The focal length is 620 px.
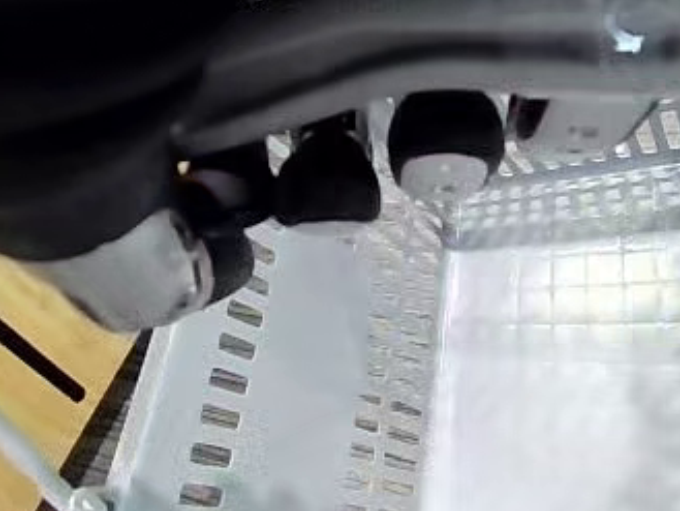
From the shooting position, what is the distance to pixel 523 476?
32.6cm

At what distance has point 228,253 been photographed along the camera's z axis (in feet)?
0.34

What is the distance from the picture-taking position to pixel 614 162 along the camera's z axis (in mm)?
346

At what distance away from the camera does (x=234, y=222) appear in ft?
0.34

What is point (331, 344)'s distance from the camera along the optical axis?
303 millimetres

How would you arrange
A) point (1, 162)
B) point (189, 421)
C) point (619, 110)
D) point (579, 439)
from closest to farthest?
point (1, 162) < point (619, 110) < point (189, 421) < point (579, 439)

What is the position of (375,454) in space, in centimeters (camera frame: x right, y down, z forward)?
(1.7, 9.8, 32.1)

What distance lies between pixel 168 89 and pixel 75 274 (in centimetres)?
3.2

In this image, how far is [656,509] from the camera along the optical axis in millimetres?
299

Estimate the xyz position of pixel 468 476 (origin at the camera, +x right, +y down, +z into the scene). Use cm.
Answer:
(6.6, 11.4, 33.8)

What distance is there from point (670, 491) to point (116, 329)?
289 millimetres

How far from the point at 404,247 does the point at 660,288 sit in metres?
0.13

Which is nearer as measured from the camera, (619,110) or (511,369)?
(619,110)

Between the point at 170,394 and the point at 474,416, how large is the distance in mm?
183

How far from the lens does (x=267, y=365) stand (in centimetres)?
26.6

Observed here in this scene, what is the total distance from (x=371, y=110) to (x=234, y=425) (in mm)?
162

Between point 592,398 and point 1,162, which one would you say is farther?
point 592,398

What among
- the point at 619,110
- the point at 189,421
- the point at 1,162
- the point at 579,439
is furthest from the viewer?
the point at 579,439

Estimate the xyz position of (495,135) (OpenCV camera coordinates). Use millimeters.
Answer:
(24, -19, 96)

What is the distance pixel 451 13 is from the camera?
2.44 inches

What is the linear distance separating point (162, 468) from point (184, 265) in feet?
0.50

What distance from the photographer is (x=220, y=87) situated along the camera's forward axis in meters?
0.07

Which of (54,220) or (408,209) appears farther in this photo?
(408,209)
